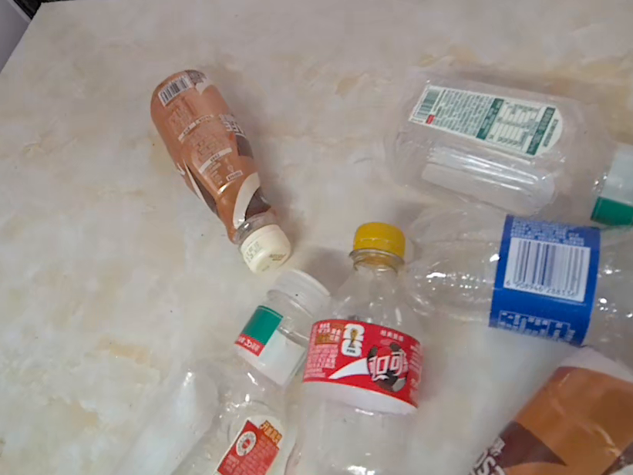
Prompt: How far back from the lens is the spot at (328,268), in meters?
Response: around 0.360 meters

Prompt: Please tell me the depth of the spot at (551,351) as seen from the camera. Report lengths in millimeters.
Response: around 299 millimeters

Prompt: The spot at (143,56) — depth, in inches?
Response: around 20.7 inches

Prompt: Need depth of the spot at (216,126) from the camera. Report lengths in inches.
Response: around 14.7 inches

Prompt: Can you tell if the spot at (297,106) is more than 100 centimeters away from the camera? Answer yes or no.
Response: no

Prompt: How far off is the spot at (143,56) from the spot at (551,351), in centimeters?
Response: around 45.0 centimeters

